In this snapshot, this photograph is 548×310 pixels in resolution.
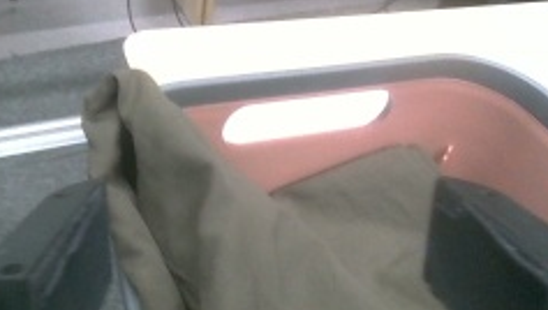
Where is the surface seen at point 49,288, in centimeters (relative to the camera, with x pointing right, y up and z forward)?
(-3.1, -1.8, 6.5)

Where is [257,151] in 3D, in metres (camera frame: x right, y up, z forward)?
(-0.008, 0.001, 0.235)

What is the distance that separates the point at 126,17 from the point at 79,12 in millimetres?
141

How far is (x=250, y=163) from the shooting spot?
237 mm

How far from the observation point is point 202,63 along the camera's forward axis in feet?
1.275

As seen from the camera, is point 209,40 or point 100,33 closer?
point 209,40

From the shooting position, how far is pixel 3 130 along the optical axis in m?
1.103

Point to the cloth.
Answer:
(274, 306)

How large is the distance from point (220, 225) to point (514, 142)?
0.174 m

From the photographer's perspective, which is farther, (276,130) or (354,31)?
(354,31)

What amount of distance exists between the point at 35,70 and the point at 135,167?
1.316 meters

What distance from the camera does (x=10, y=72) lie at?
1268mm

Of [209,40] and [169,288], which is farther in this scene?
[209,40]

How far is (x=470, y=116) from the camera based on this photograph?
25.5 cm

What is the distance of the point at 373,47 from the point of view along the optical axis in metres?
0.454

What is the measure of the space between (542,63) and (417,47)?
3.91 inches

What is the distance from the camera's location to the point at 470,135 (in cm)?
26.0

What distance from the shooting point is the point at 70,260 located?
0.237ft
